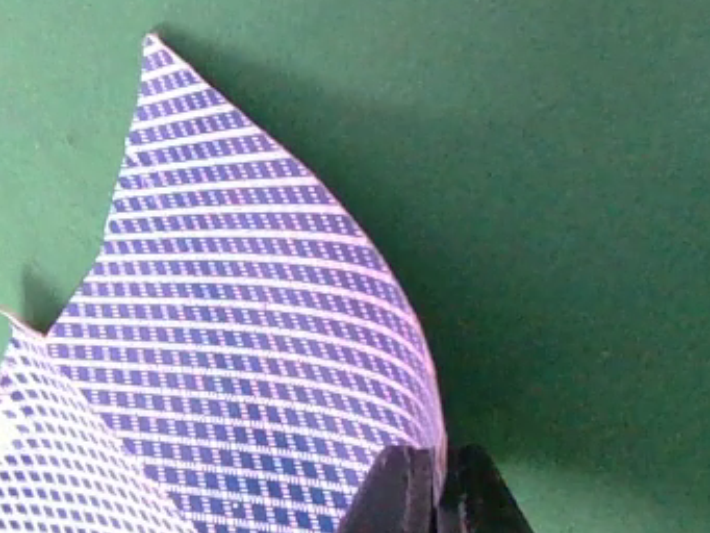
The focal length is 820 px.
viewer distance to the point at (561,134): 88 millimetres
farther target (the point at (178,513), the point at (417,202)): the point at (178,513)
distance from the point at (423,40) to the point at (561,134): 21 millimetres
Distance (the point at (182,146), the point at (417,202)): 40 millimetres
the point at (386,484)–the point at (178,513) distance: 67 millimetres
